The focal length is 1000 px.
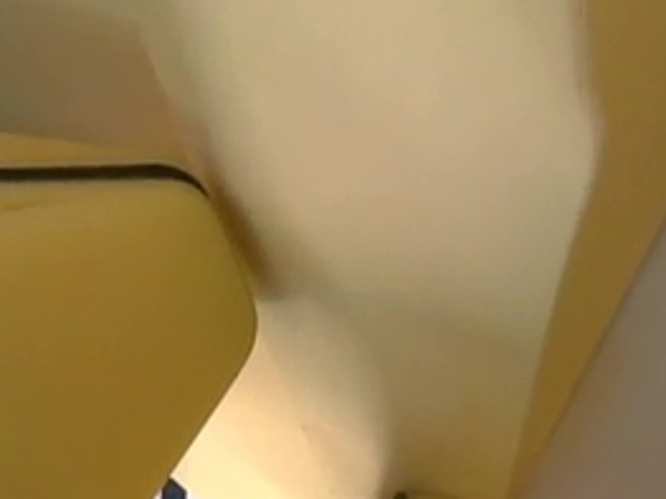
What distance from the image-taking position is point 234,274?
0.275ft

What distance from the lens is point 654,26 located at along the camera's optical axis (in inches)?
2.49

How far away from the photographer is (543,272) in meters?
0.07

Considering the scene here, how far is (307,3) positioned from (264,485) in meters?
0.05

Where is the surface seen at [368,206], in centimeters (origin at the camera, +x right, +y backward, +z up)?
(0.3, -8.1, 0.4)

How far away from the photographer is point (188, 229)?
0.263 ft

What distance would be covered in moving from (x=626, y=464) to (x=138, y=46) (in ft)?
0.20

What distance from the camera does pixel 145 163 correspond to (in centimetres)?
9.1

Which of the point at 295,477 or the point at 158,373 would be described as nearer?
the point at 158,373

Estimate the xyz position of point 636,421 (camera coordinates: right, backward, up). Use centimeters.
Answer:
(2.4, -7.7, -1.3)

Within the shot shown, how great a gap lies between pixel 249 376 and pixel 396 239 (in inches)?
1.07

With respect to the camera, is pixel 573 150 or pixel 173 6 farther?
pixel 173 6

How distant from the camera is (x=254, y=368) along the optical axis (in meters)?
0.10

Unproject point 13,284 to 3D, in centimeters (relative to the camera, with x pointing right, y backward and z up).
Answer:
(-2.1, -6.8, -0.2)

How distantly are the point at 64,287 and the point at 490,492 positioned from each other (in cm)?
4.0

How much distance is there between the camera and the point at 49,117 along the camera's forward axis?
0.11 m

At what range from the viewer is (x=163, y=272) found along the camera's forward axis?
78mm

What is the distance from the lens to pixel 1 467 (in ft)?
0.22
